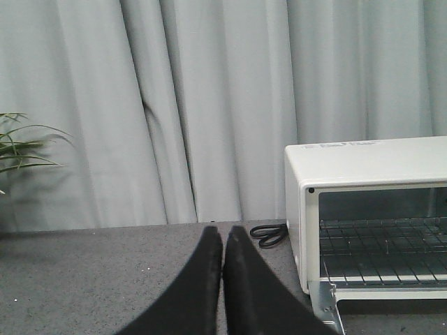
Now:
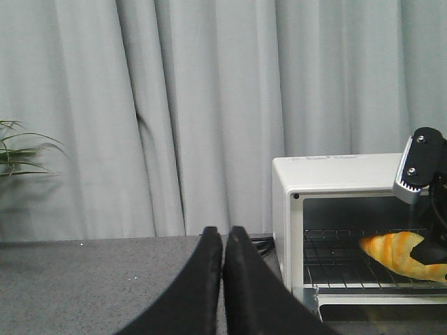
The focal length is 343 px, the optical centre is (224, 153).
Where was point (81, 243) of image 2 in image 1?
[93, 232]
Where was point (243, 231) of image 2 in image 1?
on the gripper
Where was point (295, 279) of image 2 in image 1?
[311, 272]
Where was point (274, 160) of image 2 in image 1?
[287, 148]
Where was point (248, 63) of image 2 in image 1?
[258, 44]
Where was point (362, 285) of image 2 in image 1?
[380, 278]
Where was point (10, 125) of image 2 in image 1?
[15, 118]
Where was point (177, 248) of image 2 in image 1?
[189, 237]
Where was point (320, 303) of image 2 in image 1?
[337, 298]
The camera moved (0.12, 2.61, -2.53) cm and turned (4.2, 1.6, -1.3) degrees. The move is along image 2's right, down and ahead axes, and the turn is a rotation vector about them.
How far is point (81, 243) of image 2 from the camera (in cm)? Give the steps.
Same point in image 1: (93, 232)
Lens distortion: small
With the camera's turn undone = (93, 232) rotated by (-4.2, -1.6, 1.3) degrees = (77, 257)
Disparity in y = 257 - 243 = 14 px
Pixels from centre = 257 - 153 = 104 px
Depth = (focal length * move down - pixels from centre * move ahead) / disparity = (343 * 2.61 - 104 * (-2.53)) / 14 = (895.23 - (-263.12)) / 14 = 1158.35 / 14 = 82.7 cm
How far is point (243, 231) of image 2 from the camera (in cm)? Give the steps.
Same point in image 1: it moves with the camera, so can't triangulate
Depth by eye ~ 10.4 cm
